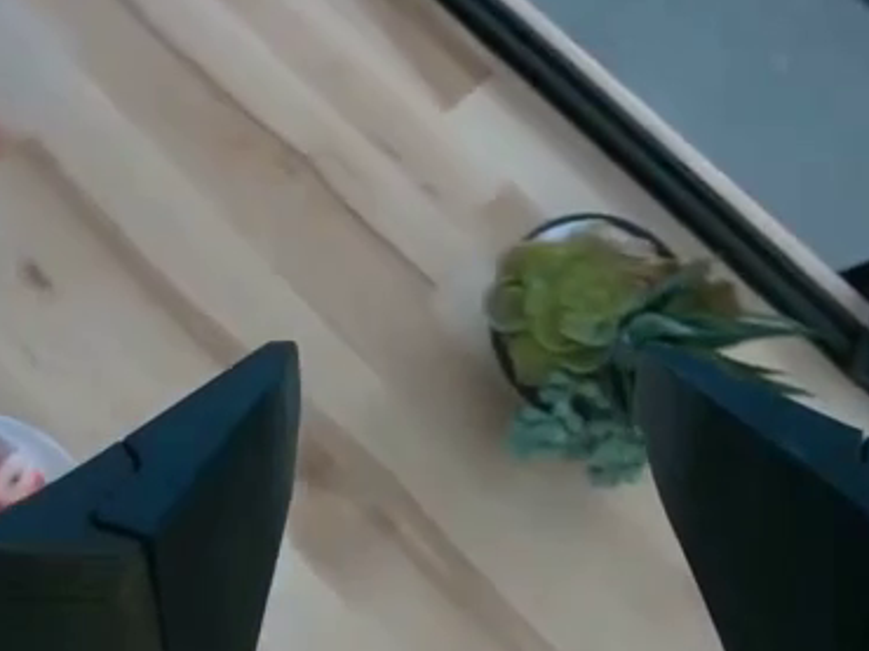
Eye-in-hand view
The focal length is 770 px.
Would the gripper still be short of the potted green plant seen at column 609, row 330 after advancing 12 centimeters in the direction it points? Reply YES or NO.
YES

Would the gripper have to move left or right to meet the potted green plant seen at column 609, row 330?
For the potted green plant seen at column 609, row 330, it's right.

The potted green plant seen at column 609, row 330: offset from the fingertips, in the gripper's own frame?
Using the gripper's own axes, the move from the fingertips to the potted green plant seen at column 609, row 330 is 7.4 centimeters to the right, 10.0 centimeters down and 20.8 centimeters forward.

